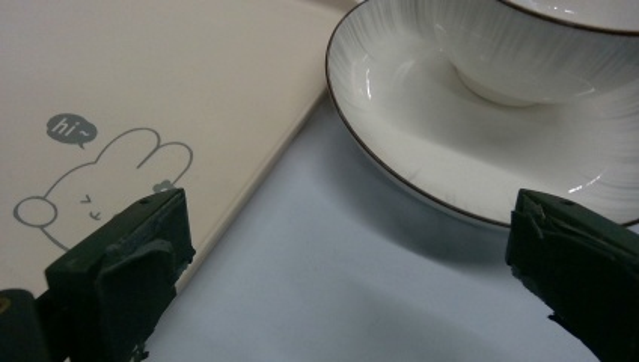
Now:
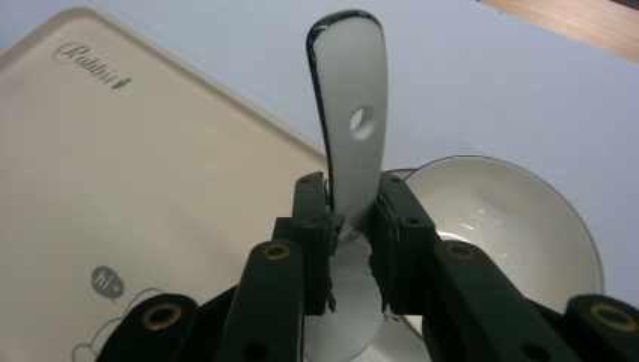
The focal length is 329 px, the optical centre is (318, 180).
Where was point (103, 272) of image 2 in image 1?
[64, 119]
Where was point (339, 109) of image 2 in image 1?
moved
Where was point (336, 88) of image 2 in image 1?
moved
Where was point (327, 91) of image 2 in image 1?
moved
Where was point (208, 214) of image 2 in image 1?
[209, 58]
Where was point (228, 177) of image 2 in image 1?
[229, 27]
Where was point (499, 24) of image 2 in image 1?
out of view
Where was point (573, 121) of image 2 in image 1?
out of view
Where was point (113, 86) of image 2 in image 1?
out of view
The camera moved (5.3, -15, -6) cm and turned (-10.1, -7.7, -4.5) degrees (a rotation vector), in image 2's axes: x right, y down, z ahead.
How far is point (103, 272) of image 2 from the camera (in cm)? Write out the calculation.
Same point in image 1: (64, 119)
Lens distortion: small
With the camera's turn undone = (64, 119) rotated by (10.1, 7.7, 4.5) degrees = (125, 47)
Disparity in y = 47 - 272 = -225 px
Pixels from centre = 47 - 180 = -133 px
Depth = (focal length * move down - pixels from centre * move ahead) / disparity = (329 * (-15) - (-133) * (-6)) / (-225) = (-4935 - 798) / (-225) = -5733 / (-225) = 25.5 cm
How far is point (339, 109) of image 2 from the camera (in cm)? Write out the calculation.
Same point in image 1: it moved, so can't triangulate
Estimated depth ≈ 7.5 cm
